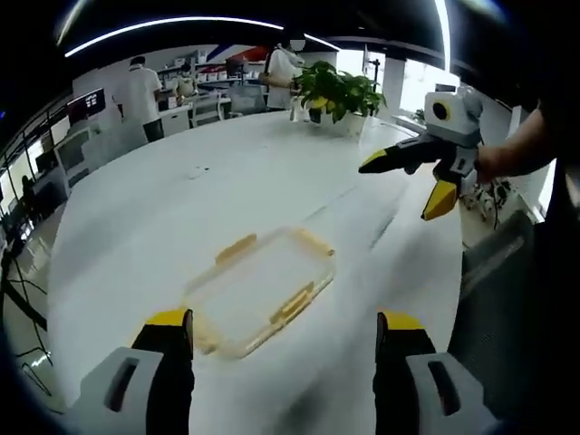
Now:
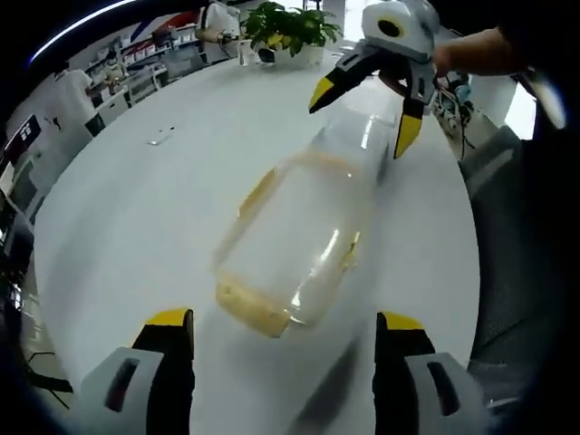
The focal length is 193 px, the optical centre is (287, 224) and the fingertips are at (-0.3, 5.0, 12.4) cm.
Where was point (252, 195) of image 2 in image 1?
[228, 250]
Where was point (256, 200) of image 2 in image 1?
[231, 255]
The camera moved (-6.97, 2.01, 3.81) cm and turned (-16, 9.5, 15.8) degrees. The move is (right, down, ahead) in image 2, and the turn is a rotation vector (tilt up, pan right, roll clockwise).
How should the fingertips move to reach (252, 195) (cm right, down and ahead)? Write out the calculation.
Match in image 1: (228, 250)
Lens distortion: small
Corrected for the turn = (228, 250) rotated by (16, -9.5, -15.8) degrees = (194, 217)
Disparity in x = 194 - 252 = -58 px
Pixels from centre = 194 - 287 = -93 px
Depth = (focal length × move right - pixels from centre × move ahead) / disparity = (193 × (-6.97) - (-93) × 3.81) / (-58) = (-1345.21 - (-354.33)) / (-58) = -990.88 / (-58) = 17.1 cm
Right of the camera = (x - centre x) × depth / focal length = (252 - 287) × 17.1 / 193 = -3.1 cm
Down from the camera = (y - centre y) × depth / focal length = (195 - 224) × 17.1 / 193 = -2.6 cm
Offset = (right, down, depth) - fingertips = (-3.1, -2.6, 17.1) - (-0.3, 5.0, 12.4) = (-2.8, -7.6, 4.7) cm
Between the fingers? no
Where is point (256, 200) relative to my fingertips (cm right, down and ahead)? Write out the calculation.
Match in image 1: (231, 255)
Lens distortion: small
Corrected for the turn = (231, 255) rotated by (16, -9.5, -15.8) degrees = (200, 221)
Disparity in x = 200 - 256 = -56 px
Pixels from centre = 200 - 287 = -87 px
Depth = (focal length × move right - pixels from centre × move ahead) / disparity = (193 × (-6.97) - (-87) × 3.81) / (-56) = (-1345.21 - (-331.47)) / (-56) = -1013.74 / (-56) = 18.1 cm
Right of the camera = (x - centre x) × depth / focal length = (256 - 287) × 18.1 / 193 = -2.9 cm
Down from the camera = (y - centre y) × depth / focal length = (200 - 224) × 18.1 / 193 = -2.3 cm
Offset = (right, down, depth) - fingertips = (-2.9, -2.3, 18.1) - (-0.3, 5.0, 12.4) = (-2.6, -7.3, 5.7) cm
Between the fingers? no
